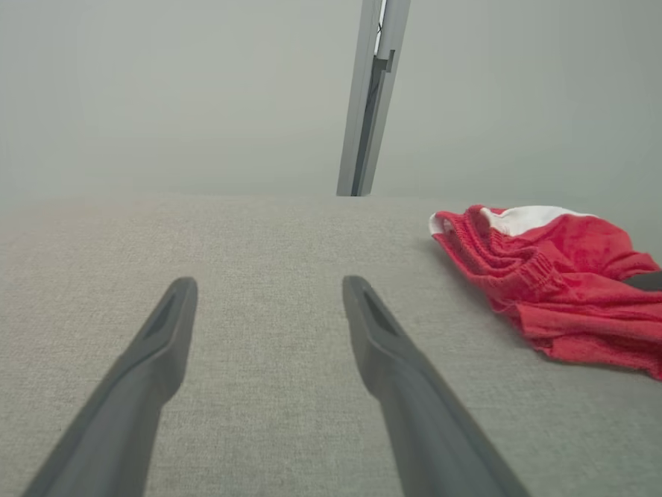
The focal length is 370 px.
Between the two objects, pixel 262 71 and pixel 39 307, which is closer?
pixel 39 307

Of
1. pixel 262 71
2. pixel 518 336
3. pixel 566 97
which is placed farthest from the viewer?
pixel 566 97

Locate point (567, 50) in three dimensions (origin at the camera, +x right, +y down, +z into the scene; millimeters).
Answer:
(394, -332, 669)

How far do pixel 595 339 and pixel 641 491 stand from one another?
8.3 centimetres

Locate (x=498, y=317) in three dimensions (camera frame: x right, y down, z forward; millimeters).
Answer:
(113, 48, 266)

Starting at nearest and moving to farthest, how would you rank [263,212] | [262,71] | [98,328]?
1. [98,328]
2. [263,212]
3. [262,71]

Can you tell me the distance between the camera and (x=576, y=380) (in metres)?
0.228

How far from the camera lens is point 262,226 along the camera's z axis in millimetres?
352

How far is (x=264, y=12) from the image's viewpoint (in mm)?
561

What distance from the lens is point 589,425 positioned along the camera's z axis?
20.4cm

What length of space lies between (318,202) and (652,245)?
0.336 m

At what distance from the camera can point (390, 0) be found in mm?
594

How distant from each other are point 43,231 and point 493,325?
1.274ft

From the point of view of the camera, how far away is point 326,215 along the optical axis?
389mm

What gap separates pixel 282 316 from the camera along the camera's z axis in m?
0.242

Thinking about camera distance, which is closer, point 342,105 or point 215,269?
point 215,269

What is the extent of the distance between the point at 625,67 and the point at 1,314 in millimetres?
945

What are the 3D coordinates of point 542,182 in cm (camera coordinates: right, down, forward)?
(42.2, -13.2, 80.2)

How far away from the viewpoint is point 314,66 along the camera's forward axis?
0.615 m

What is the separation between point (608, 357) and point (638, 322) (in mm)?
26

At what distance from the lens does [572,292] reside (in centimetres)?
24.0

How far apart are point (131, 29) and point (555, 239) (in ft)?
2.083

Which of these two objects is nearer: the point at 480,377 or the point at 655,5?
the point at 480,377
